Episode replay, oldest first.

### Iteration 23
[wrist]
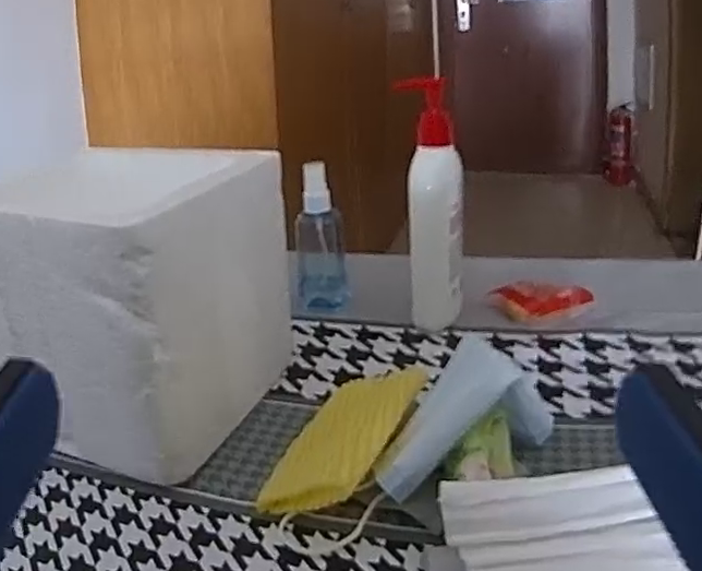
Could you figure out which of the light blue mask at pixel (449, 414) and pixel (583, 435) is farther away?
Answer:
Pixel (583, 435).
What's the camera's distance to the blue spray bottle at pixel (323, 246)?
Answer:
22.3 inches.

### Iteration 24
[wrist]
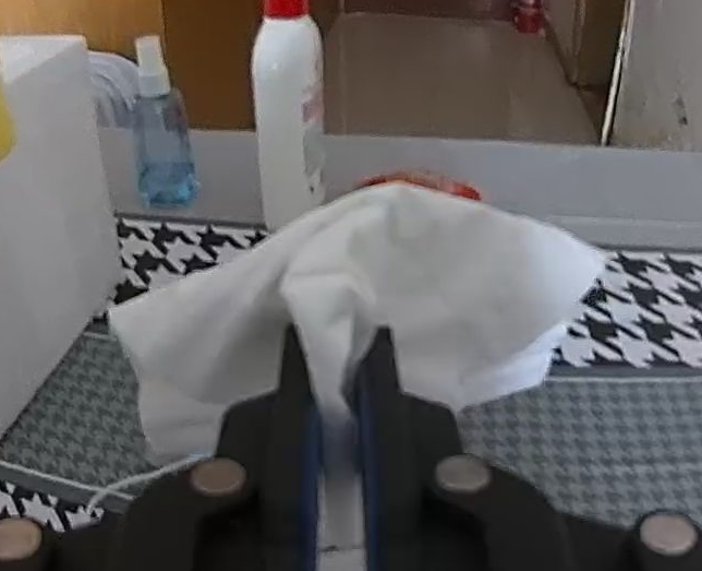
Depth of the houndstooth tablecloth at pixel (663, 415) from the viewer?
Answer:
12.4 inches.
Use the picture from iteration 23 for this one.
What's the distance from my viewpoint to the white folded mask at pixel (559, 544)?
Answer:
11.2 inches.
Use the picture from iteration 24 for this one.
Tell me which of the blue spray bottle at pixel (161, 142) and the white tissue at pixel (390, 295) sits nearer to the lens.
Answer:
The white tissue.
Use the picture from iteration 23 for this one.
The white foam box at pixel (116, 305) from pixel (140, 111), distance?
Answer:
58.5 inches.
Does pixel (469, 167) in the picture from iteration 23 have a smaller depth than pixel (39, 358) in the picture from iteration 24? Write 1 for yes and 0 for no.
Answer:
0
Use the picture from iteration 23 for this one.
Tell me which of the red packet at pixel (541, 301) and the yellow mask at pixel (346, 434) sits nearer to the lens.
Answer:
The yellow mask.
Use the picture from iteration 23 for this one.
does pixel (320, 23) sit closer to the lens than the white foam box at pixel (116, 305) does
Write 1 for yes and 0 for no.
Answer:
0
